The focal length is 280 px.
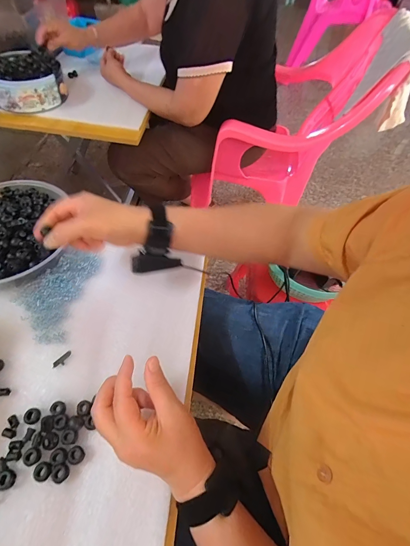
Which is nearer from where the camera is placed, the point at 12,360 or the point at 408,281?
the point at 408,281

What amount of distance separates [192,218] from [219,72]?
418 mm

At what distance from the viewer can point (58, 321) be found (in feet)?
1.294

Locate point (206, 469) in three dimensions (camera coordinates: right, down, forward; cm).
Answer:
(0.0, 19.6, 29.2)

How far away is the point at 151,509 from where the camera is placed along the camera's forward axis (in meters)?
0.303

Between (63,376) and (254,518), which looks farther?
(63,376)

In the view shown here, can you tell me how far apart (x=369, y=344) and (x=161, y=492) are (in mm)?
265

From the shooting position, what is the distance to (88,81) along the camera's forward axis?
0.781 meters

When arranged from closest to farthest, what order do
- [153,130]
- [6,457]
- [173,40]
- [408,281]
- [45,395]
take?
[408,281]
[6,457]
[45,395]
[173,40]
[153,130]

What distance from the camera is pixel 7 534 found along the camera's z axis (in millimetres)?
275

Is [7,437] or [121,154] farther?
[121,154]

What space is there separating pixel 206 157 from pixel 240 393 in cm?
63.6

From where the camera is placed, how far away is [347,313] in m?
0.291

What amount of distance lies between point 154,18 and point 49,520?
3.679ft

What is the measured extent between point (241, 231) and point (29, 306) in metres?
0.326

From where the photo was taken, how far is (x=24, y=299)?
0.404m

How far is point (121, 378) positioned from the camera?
0.295 m

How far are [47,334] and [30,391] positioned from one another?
0.074 m

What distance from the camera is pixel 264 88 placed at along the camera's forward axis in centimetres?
73.5

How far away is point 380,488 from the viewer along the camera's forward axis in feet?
0.724

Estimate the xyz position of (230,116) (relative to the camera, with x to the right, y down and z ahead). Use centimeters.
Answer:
(6.5, -41.7, 73.6)

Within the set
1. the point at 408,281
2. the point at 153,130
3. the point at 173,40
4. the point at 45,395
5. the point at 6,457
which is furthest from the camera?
the point at 153,130

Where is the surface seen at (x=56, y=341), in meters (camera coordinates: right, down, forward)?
(-0.207, 0.094, 0.381)
